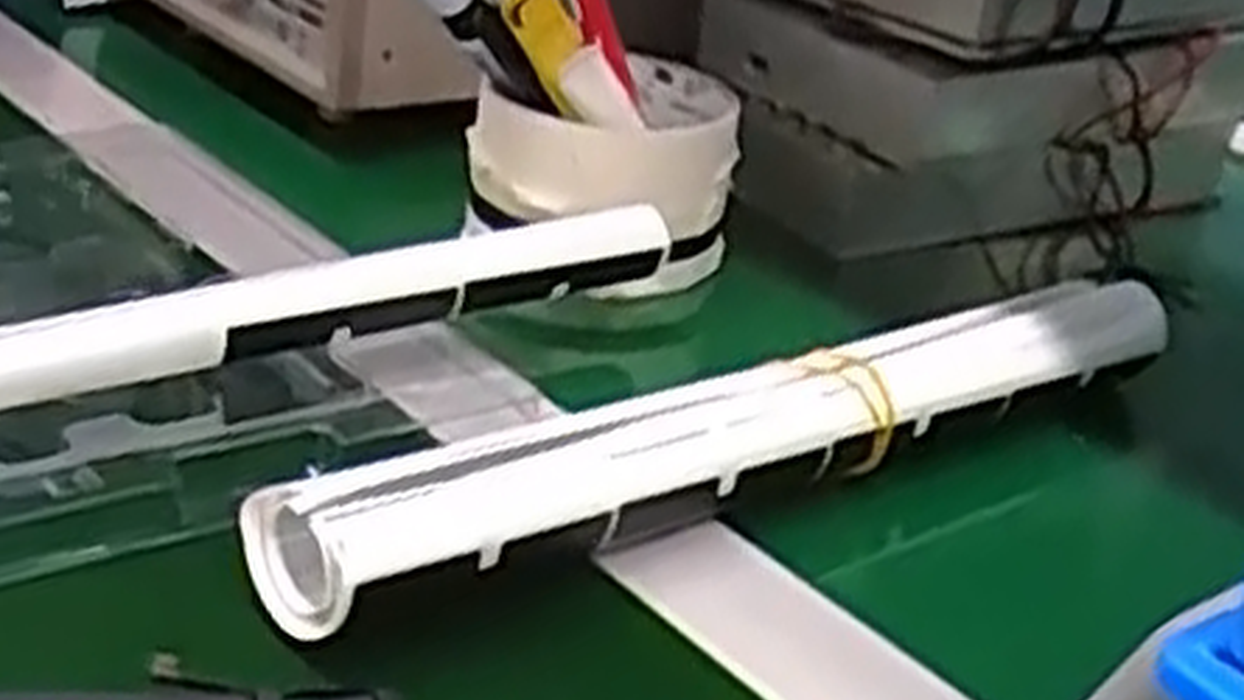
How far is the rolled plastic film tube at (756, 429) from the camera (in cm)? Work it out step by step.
Opposite edges: (251, 581), (1155, 294)
Actual span ≈ 23.9 cm
Span in the image = √((1155 − 251)² + (581 − 294)²) = 948 px
Focal length ≈ 1770 px
Distance from the camera = focal length × actual span ÷ span in the image = 1770 × 23.9 ÷ 948 = 44.6 cm
